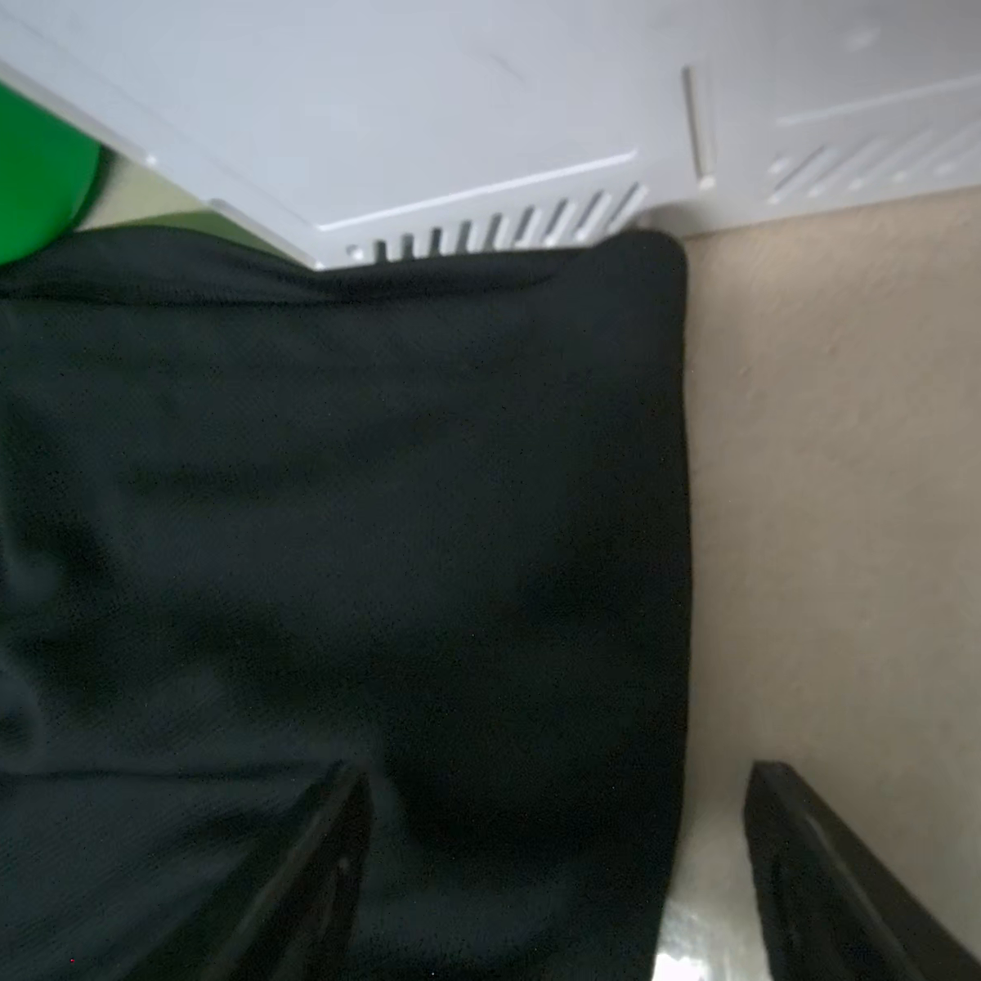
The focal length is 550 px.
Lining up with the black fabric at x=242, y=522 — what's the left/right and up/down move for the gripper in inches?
3.1 to the left, then 0.8 up
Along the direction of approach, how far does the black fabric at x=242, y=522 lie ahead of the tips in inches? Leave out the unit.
2.2
